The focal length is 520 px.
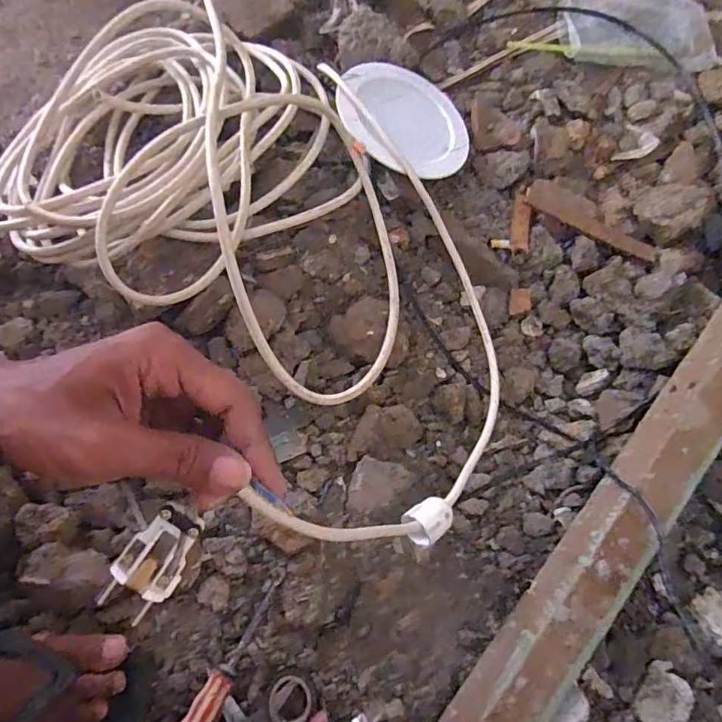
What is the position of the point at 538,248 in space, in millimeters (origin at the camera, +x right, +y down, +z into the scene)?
(220, -141, 665)

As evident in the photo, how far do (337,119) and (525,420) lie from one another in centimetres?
40.7

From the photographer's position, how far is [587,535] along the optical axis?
0.50m

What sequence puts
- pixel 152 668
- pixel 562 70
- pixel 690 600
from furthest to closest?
pixel 562 70 > pixel 690 600 > pixel 152 668

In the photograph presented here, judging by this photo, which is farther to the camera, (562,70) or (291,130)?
(562,70)

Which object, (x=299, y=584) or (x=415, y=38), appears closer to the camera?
(x=299, y=584)

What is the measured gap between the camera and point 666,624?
0.52 m

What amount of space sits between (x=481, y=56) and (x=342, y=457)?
1.987 feet

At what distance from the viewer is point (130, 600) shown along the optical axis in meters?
0.48

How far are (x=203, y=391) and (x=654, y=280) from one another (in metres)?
0.62

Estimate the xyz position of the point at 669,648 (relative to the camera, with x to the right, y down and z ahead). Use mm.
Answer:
(294, 275, 508)

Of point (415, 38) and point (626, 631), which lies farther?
point (415, 38)

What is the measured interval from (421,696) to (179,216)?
0.54 metres

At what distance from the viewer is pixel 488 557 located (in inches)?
21.33

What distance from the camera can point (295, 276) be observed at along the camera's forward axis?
0.61 m

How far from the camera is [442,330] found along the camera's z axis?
62.8cm

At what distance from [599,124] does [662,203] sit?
5.93 inches

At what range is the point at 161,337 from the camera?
22.2 centimetres

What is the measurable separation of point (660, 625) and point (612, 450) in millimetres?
173

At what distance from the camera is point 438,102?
700 mm

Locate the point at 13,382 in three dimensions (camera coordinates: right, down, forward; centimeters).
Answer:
(-14.7, 0.9, 21.3)

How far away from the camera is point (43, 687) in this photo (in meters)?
0.41

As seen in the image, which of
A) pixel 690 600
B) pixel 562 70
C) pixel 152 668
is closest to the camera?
pixel 152 668
